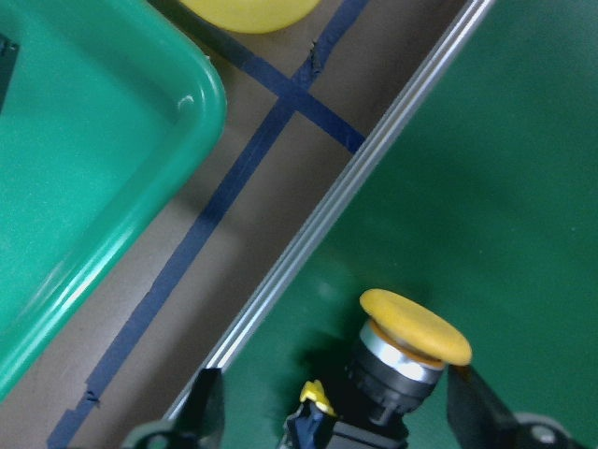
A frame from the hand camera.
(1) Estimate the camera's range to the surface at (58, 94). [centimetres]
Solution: 19
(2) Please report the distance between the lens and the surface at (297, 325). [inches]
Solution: 6
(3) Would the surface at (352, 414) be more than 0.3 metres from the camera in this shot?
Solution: No
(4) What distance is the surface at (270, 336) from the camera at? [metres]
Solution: 0.16
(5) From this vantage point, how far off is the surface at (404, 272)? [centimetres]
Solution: 16
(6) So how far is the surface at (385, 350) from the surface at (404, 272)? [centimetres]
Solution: 3
